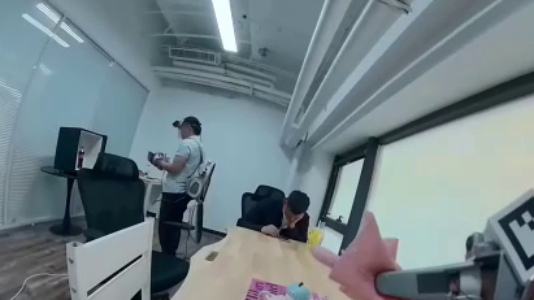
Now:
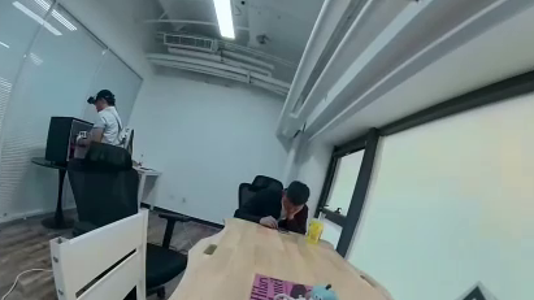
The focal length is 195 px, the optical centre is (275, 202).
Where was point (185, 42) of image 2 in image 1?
[189, 55]
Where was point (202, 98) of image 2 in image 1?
[206, 109]
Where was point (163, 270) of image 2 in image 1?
[168, 276]
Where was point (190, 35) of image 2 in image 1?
[194, 49]
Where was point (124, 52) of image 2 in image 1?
[130, 65]
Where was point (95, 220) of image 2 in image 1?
[102, 227]
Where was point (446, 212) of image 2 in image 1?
[442, 218]
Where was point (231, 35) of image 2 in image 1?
[234, 48]
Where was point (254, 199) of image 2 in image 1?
[255, 208]
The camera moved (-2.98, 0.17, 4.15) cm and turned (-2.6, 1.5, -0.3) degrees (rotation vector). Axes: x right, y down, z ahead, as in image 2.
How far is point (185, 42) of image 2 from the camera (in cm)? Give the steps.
In image 1: (189, 55)
Lens distortion: too large to triangulate
Estimated depth ≈ 254.3 cm
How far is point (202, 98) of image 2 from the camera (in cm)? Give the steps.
In image 1: (206, 109)
Lens distortion: too large to triangulate
Estimated depth ≈ 327.0 cm
